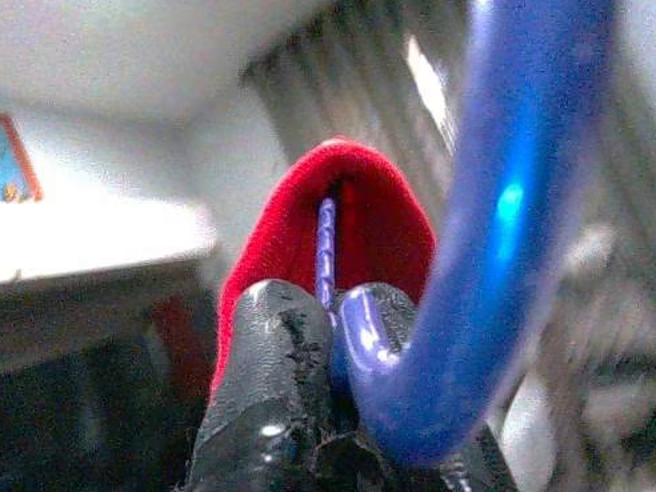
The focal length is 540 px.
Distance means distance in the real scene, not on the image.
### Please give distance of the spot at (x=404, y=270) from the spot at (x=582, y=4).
Best guess: 83 mm.

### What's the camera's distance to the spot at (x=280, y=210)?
122 mm, roughly.

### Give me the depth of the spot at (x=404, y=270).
Around 128 mm.

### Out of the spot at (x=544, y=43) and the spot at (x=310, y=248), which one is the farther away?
The spot at (x=310, y=248), I'd say.

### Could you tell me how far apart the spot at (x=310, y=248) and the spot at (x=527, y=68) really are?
Close to 76 mm.

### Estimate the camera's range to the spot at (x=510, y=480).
Approximately 65 mm.

